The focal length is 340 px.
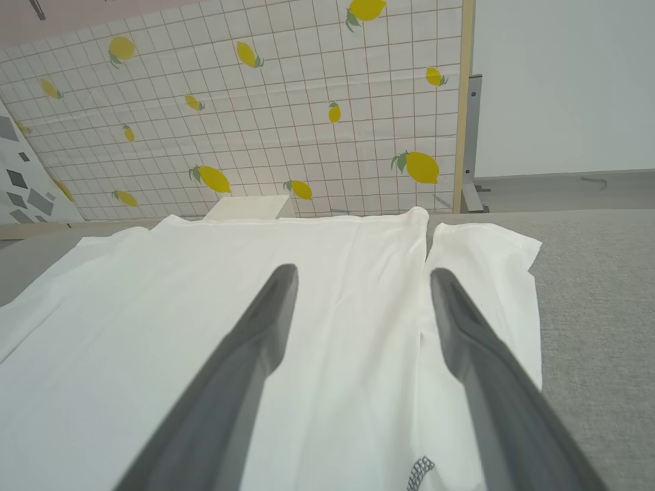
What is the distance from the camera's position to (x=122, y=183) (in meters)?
1.086

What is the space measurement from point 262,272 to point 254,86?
0.625m

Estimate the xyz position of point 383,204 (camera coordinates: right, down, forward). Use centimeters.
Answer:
(15.6, -11.1, 91.6)

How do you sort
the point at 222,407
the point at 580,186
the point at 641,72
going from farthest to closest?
the point at 580,186
the point at 641,72
the point at 222,407

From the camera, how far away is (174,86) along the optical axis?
0.850 meters

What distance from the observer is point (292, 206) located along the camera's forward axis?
0.982 meters

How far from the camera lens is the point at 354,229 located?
387 millimetres

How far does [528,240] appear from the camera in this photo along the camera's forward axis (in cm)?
30.6

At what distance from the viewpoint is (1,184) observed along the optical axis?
3.956ft

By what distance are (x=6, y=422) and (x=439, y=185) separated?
83.9 cm

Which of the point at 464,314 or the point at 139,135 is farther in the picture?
the point at 139,135

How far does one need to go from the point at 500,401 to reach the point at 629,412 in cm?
18.6

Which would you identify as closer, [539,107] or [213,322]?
[213,322]

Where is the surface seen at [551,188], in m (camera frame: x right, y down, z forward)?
(0.665, -0.169, 0.952)

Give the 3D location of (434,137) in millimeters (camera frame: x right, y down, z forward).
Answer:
(253, -254, 775)

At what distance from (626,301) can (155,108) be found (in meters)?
1.023

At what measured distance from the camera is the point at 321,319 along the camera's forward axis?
274 mm

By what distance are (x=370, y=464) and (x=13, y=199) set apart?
1.588m

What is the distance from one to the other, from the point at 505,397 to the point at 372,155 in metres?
0.818

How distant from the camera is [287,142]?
2.869 feet

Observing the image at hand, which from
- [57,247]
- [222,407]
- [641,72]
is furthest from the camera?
[641,72]

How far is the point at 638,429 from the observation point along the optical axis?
16.8 centimetres

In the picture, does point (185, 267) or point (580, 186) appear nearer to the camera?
point (185, 267)
